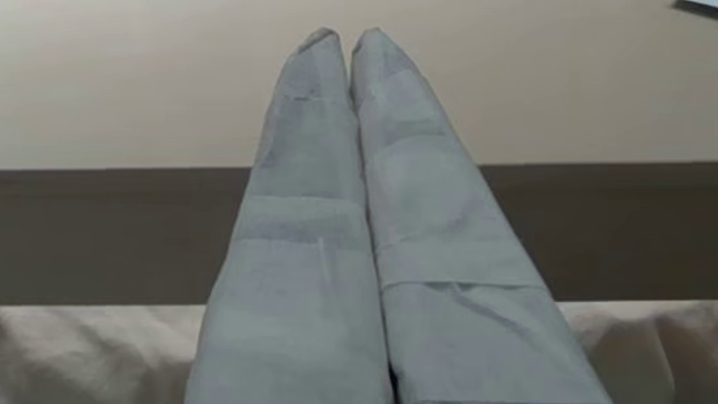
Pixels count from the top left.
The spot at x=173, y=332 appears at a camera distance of 698 mm.
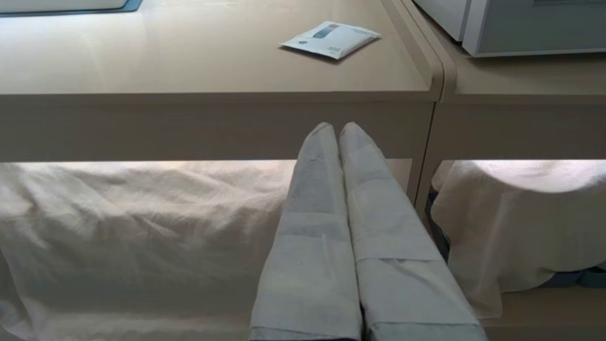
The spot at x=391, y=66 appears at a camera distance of 592 mm.
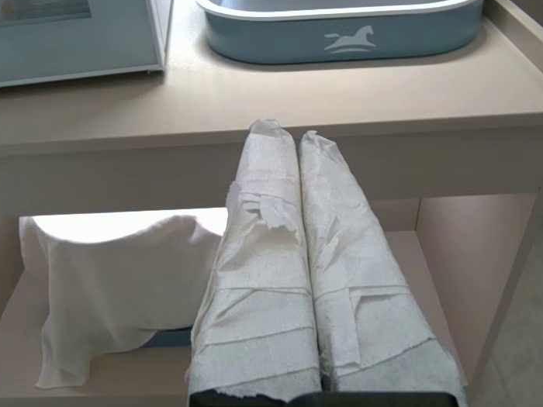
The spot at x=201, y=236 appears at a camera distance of 734 mm.
